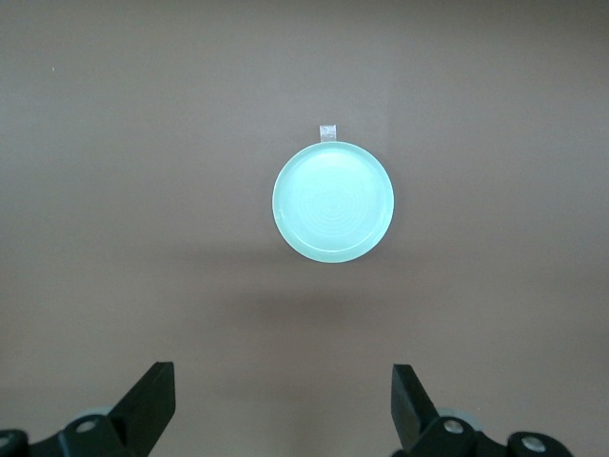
Along the camera's viewing axis, the surface at (61, 69) is 55 centimeters out.
The surface at (457, 288) sits 59 centimeters from the camera.
The distance between the lens and the surface at (381, 230) is 57 centimeters.
The vector from the surface at (549, 178) to the surface at (457, 288) has a length of 22 centimeters.
Measured from the camera, the surface at (174, 316) is 61 centimeters away.
The distance from the camera to the surface at (148, 157) is 57 centimeters.
